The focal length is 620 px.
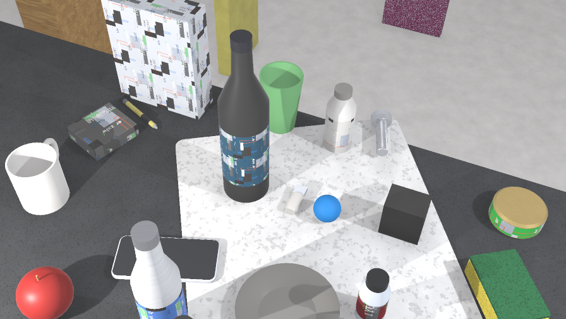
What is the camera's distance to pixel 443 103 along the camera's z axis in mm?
2430

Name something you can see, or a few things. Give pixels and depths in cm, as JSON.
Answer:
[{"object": "bottle", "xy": [244, 125], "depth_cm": 88.8}, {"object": "bolt", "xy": [381, 126], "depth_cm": 110.3}]

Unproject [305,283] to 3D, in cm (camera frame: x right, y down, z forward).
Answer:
(3.3, 17.9, 90.2)

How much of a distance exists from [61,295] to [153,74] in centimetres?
44.1

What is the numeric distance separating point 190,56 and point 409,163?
419 mm

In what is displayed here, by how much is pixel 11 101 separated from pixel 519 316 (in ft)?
3.135

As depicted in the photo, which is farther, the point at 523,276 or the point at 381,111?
the point at 381,111

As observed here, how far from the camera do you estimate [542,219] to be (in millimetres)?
963

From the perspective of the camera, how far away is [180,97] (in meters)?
1.127

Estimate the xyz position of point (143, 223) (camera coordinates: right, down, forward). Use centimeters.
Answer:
(-15.6, 7.2, 69.5)

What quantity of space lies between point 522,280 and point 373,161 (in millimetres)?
321

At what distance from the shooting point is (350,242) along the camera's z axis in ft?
3.166

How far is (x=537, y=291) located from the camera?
86.9cm

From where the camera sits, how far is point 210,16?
2802mm

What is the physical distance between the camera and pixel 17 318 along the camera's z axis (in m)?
0.869

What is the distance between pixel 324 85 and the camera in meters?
2.490
